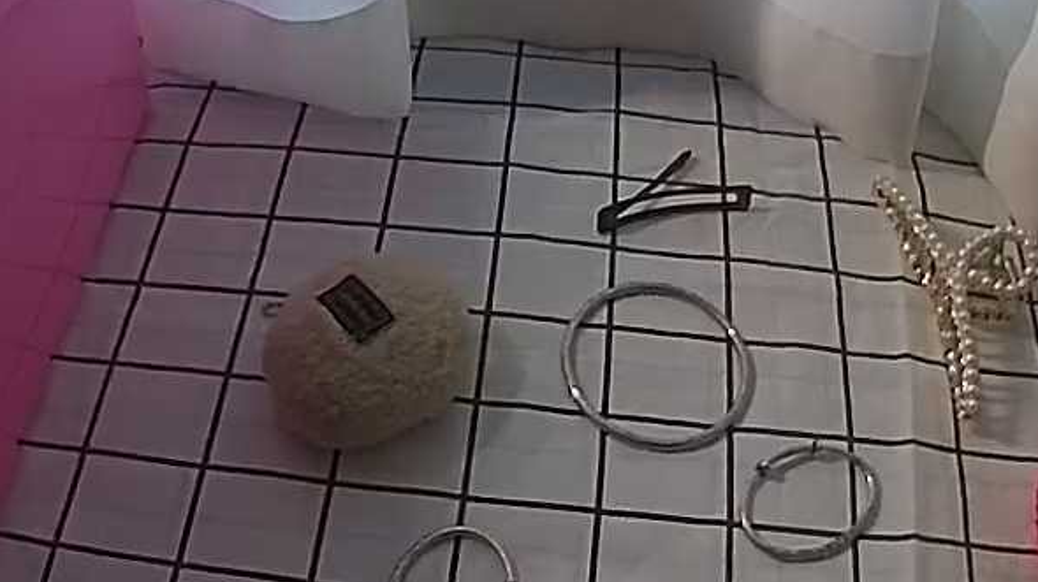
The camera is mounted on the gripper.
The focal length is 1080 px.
Would the robot find the beige fuzzy ball narrow enough for its fingers, which open to 9 cm? Answer yes or no.
Answer:
Yes
Compared with the beige fuzzy ball, which side is the black hair clip on in the image, left or right?
Answer:
Right
As seen in the frame, should the beige fuzzy ball be carried up or down to reach the black hair clip?
Answer:
Up
